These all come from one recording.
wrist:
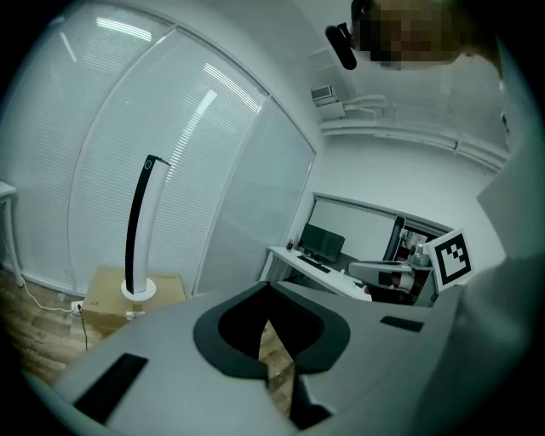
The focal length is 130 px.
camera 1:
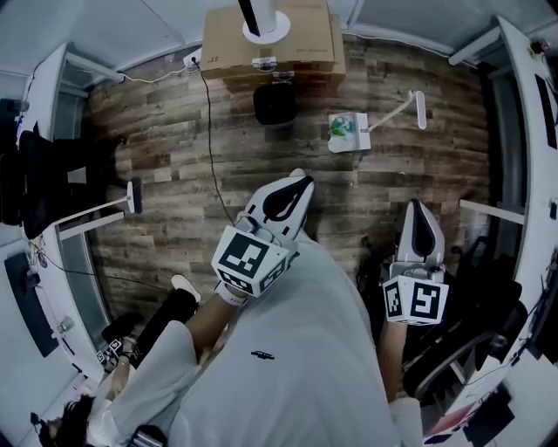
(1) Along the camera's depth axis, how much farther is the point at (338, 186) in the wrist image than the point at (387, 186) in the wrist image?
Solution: The point at (338, 186) in the wrist image is farther by 0.47 metres.
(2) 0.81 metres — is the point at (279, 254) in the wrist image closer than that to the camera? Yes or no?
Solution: no
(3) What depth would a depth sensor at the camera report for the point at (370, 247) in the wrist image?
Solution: That's 1.52 metres.
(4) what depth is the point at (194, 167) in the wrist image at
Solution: It's 0.87 metres away.
